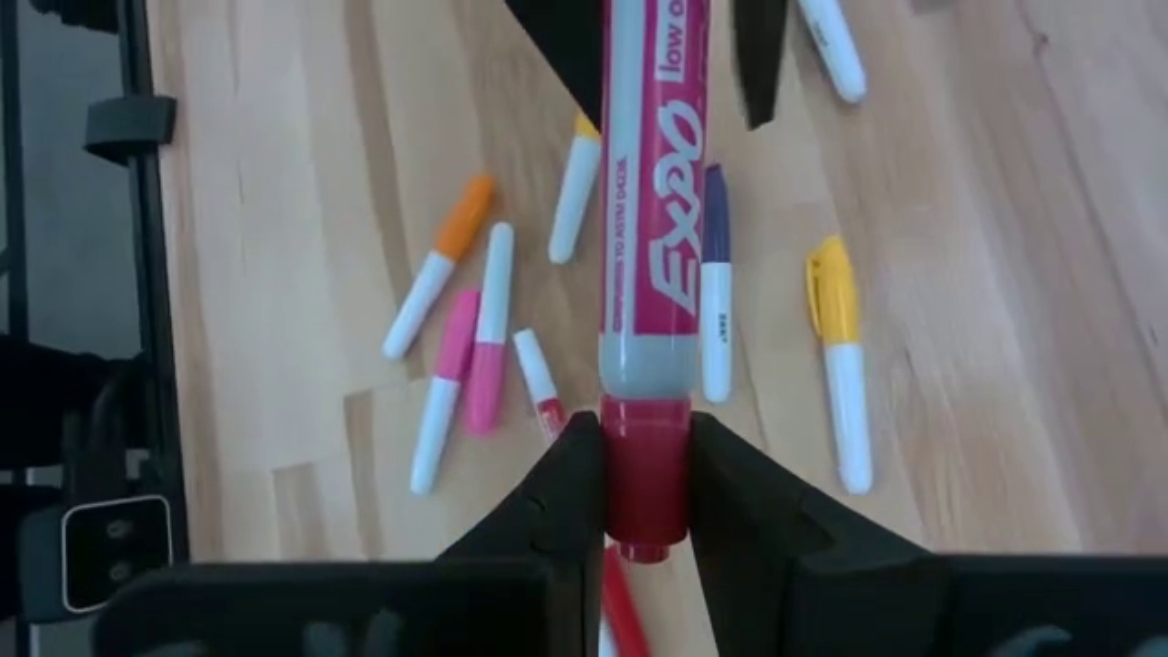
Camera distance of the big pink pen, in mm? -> 92 mm.
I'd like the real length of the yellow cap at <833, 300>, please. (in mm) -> 36 mm.
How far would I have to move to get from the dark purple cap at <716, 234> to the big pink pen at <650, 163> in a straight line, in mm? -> 134 mm.
